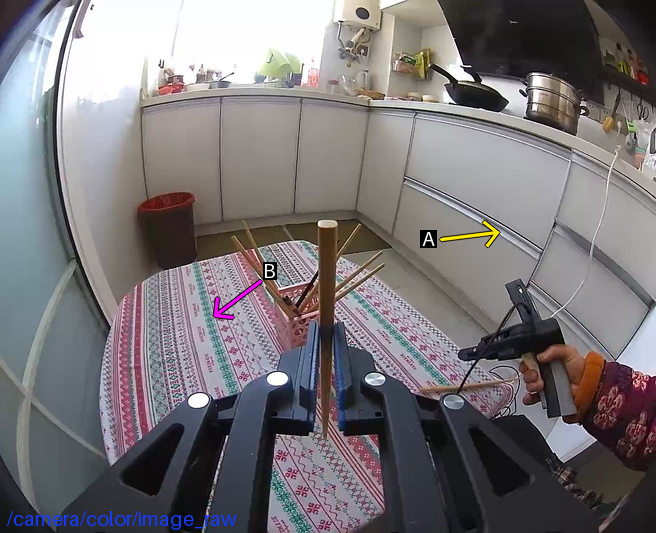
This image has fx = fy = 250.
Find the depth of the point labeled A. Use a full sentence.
The image puts the point labeled A at a depth of 0.72 m.
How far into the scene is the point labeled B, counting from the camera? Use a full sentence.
The point labeled B lies at roughly 0.46 m from the camera.
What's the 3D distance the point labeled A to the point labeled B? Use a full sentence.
The estimated distance from the point labeled B to the point labeled A is 0.87 m.
